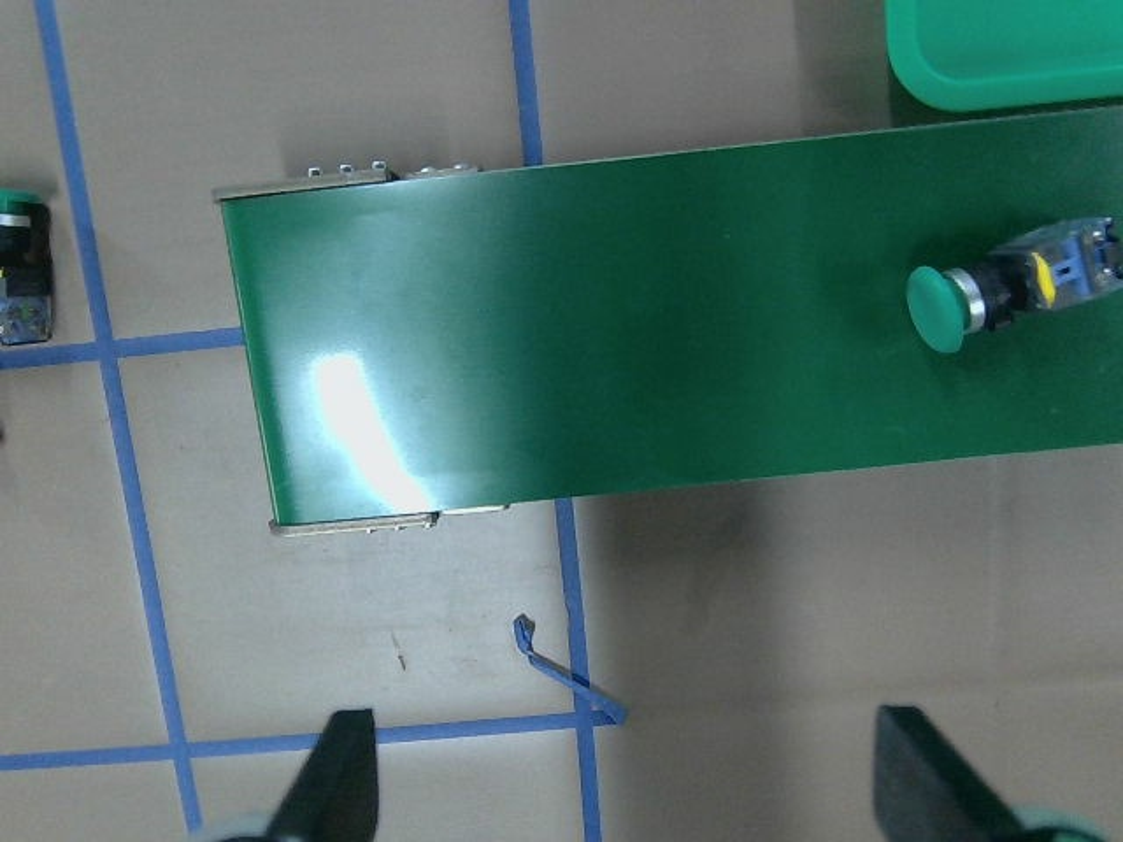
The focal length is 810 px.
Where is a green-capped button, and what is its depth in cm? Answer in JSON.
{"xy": [937, 306], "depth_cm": 34.0}
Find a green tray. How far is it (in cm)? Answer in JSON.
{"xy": [960, 53], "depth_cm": 41.1}
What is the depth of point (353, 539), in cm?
45.8
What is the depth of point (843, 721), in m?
0.475
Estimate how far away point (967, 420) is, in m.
0.370
